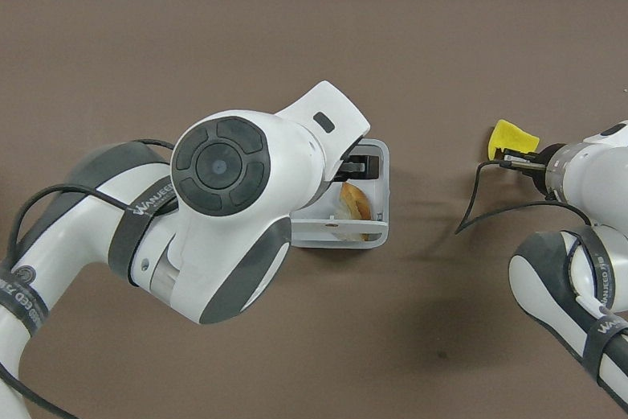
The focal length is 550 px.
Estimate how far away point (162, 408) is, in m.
0.83
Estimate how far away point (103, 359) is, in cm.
83.2
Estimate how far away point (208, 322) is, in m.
0.44
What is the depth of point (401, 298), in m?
0.86
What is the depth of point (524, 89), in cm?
91.0
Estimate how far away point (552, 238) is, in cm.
59.3
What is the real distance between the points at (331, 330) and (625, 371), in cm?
46.4
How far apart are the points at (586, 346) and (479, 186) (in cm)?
38.7
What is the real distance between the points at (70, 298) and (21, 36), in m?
0.45
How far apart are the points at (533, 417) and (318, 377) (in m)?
0.34
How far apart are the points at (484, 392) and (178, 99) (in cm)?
67.0
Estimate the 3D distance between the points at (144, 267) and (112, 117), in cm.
54.5
